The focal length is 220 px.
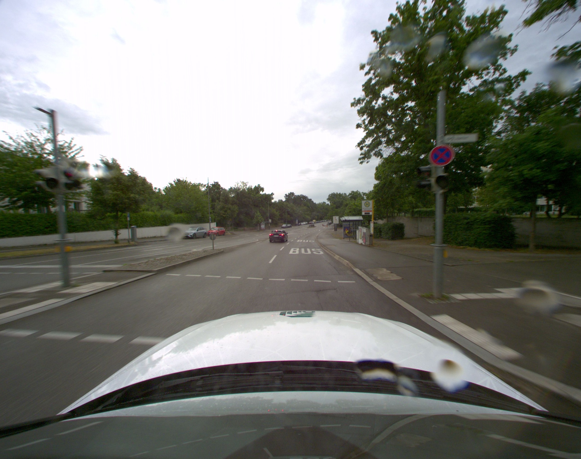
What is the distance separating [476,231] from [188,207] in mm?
45288

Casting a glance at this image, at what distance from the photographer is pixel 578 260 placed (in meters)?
7.07

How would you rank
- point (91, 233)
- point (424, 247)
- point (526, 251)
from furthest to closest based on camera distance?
1. point (91, 233)
2. point (424, 247)
3. point (526, 251)

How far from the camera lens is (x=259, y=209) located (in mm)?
77888

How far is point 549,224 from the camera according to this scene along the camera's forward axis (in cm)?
1082

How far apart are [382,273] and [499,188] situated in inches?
288

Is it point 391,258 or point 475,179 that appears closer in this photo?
point 391,258

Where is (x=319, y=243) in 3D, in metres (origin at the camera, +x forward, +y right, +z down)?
(22.43, 2.52, 1.54)

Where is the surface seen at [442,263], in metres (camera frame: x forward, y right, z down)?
(7.88, 5.36, 1.27)

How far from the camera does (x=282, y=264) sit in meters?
9.10

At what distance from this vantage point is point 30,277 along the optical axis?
682cm

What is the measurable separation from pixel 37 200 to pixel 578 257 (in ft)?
113

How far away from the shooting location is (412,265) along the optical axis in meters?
7.82

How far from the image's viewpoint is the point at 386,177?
18.7 metres

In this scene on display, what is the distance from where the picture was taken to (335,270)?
25.8 feet

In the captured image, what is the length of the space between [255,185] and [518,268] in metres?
77.4

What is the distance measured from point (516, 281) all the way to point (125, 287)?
31.2ft

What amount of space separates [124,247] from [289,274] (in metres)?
18.2

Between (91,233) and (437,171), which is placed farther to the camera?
(91,233)

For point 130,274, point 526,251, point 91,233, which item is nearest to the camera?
point 130,274

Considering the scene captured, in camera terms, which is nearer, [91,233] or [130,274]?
[130,274]

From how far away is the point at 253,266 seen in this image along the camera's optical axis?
8.73m

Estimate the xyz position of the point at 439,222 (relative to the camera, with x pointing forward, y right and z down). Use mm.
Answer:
(14332, 9527, -363)
